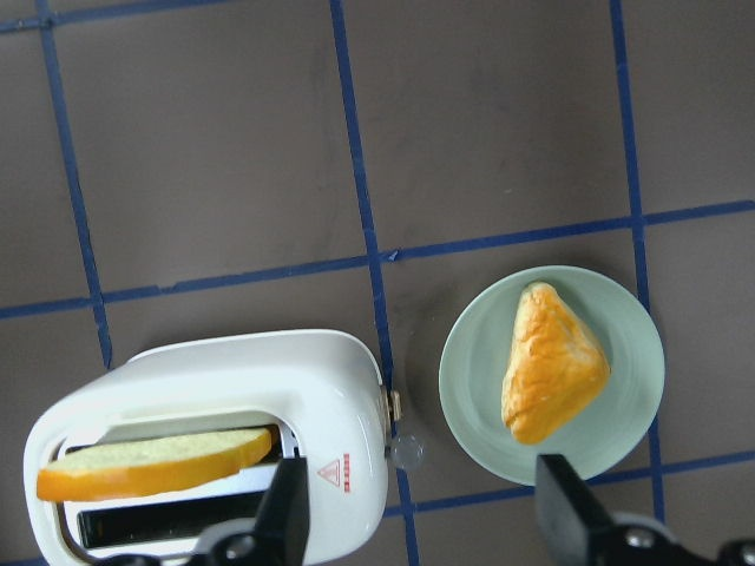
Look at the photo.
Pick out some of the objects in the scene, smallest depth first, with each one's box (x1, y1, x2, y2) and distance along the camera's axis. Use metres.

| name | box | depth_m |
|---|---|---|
| bread slice | [37, 428, 273, 502] | 0.263 |
| white toaster | [24, 330, 390, 566] | 0.336 |
| bread slice | [501, 282, 610, 445] | 0.451 |
| pale green plate | [439, 265, 664, 485] | 0.491 |

